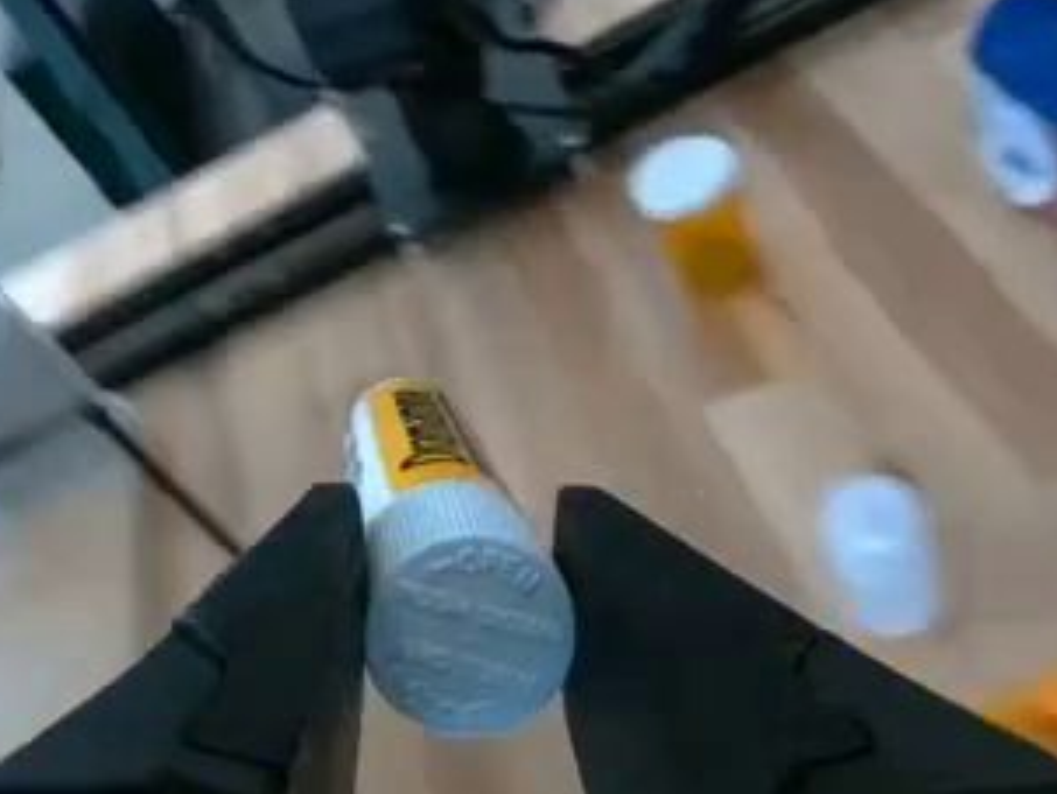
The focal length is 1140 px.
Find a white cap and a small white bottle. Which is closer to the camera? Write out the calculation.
White cap: pixel (691, 173), depth ≈ 51.1 cm
Small white bottle: pixel (876, 526), depth ≈ 37.2 cm
Compare the depths: 37.2 < 51.1
Answer: small white bottle
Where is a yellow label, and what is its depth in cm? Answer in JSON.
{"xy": [425, 445], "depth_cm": 12.2}
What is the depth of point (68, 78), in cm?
175.0
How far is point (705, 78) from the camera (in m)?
0.641
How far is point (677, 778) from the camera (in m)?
0.075
